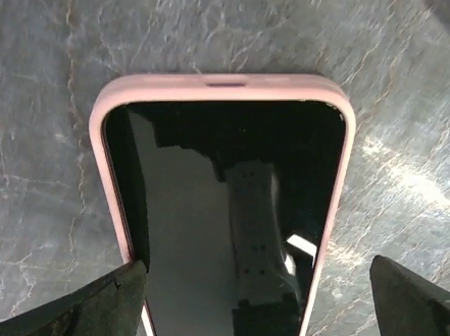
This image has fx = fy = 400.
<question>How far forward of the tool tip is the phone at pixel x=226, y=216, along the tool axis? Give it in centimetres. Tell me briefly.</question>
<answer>Estimated 0.7 cm.</answer>
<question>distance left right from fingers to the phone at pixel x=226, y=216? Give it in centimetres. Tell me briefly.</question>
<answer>Probably 1.1 cm left.</answer>
